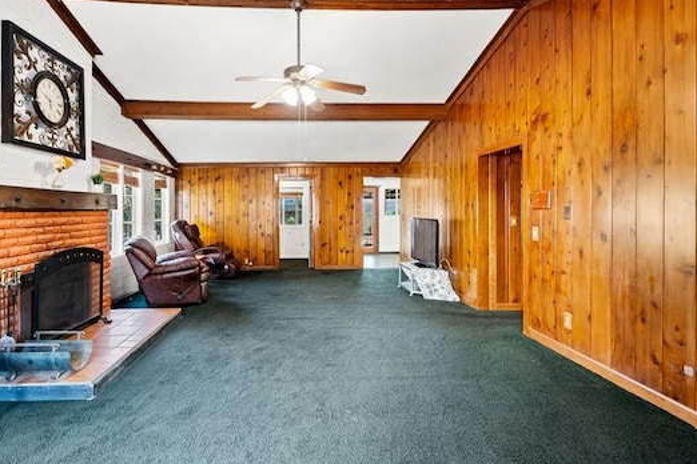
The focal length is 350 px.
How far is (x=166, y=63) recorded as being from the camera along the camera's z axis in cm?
414

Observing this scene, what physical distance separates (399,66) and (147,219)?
4.79 m

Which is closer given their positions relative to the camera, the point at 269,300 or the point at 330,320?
the point at 330,320

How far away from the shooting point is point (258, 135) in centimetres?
639

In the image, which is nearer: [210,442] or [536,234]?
[210,442]

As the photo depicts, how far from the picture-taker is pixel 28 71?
2.75 metres

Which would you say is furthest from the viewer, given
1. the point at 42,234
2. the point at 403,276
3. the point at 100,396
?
the point at 403,276

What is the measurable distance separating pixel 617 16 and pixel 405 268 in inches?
157

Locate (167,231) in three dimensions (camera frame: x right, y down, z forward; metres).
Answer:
(-3.88, -0.01, 7.19)

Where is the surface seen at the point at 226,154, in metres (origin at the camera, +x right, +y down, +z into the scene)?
(-2.58, -1.64, 7.11)

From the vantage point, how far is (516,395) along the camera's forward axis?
271 centimetres

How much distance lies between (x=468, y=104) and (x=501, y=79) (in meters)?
0.82

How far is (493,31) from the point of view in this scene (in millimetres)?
4063

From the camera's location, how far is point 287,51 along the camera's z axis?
4.06 meters

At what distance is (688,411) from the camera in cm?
247

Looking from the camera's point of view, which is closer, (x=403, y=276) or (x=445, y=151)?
(x=445, y=151)

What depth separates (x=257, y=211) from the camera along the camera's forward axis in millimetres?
7869

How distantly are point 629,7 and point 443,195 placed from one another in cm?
339

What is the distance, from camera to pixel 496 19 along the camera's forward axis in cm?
387

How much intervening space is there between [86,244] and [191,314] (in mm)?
1483

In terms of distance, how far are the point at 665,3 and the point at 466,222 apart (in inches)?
119

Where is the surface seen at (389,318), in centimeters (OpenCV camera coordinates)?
(48, 105, 445)

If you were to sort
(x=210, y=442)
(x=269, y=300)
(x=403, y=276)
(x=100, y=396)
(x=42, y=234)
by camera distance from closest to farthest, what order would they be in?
(x=210, y=442)
(x=100, y=396)
(x=42, y=234)
(x=269, y=300)
(x=403, y=276)
